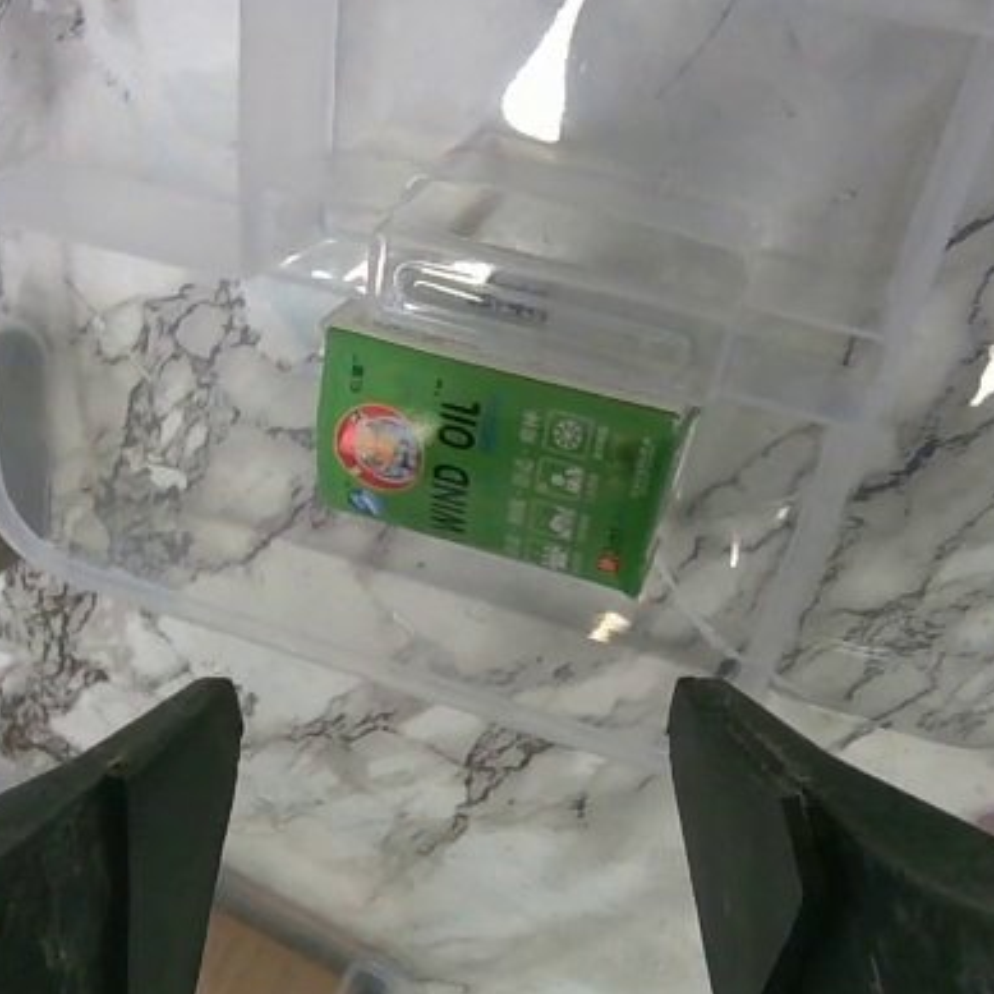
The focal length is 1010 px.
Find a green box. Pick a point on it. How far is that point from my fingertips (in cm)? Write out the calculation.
Where the fingertips would meet: pixel (454, 698), depth ≈ 14.9 cm
Green box: pixel (514, 466), depth ≈ 15.2 cm
Forward = object depth - fingertip depth = 15.2 - 14.9 = 0.3 cm
Right of the fingertips ≈ 0.9 cm
Down from the fingertips ≈ -3.5 cm
Straight-line distance = √(forward² + right² + down²) = √(0.3² + 0.9² + (-3.5)²) = 3.6 cm
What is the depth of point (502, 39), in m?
0.14
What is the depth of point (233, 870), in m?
0.27
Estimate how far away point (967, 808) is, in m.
0.19
